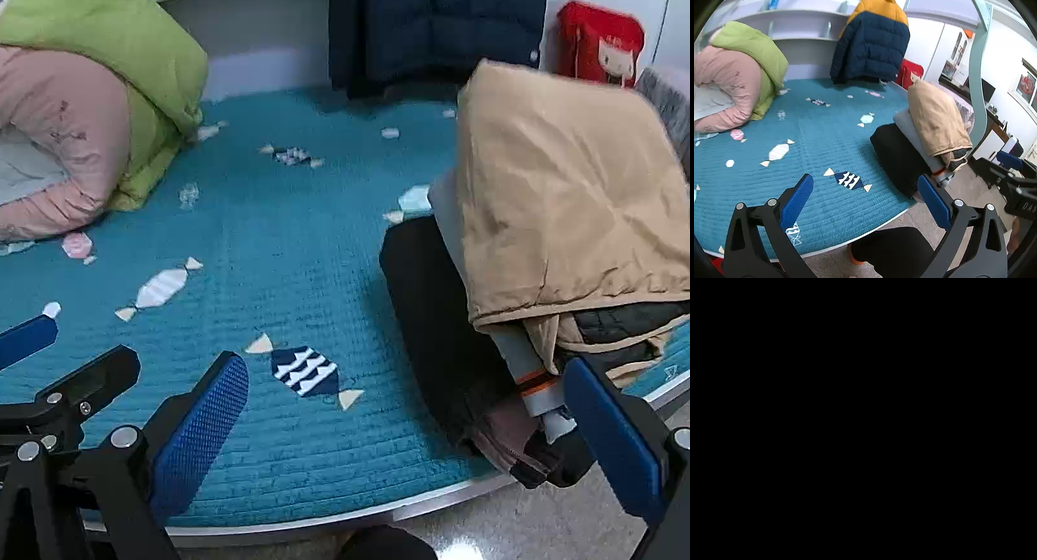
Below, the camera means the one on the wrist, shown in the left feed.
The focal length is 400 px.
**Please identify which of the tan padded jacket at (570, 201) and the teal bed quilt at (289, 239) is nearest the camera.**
The tan padded jacket

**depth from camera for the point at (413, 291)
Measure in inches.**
14.7in

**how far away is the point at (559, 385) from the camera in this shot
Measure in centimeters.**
24.2cm

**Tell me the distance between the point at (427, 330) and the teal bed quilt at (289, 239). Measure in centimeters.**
35.3cm

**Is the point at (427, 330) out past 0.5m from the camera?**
No

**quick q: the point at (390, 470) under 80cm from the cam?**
Yes

